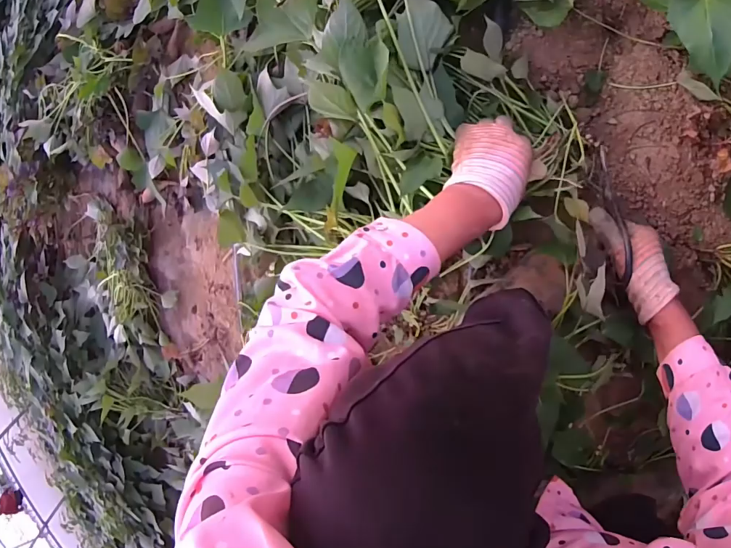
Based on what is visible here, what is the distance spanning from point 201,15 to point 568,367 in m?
0.72

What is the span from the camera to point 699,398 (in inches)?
12.92

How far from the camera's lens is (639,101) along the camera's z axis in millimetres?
443

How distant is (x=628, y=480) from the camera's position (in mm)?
515

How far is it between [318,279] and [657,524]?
0.53 m

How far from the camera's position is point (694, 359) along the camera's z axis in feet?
1.13

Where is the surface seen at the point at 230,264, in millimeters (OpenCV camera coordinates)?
(-276, -19, 877)

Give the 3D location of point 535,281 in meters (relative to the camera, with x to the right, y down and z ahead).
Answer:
(0.207, 0.009, 0.516)

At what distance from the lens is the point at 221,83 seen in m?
0.60

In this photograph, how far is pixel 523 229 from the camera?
543 mm

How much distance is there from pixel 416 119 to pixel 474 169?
0.09m

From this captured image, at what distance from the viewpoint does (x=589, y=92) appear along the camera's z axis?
1.564ft

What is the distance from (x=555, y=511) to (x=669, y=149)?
455 millimetres

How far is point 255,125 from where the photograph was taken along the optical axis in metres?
0.60

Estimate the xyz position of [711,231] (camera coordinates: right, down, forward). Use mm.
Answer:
(412, -55, 420)

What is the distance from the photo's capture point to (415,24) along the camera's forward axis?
0.46 metres

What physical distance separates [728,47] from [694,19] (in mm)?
34
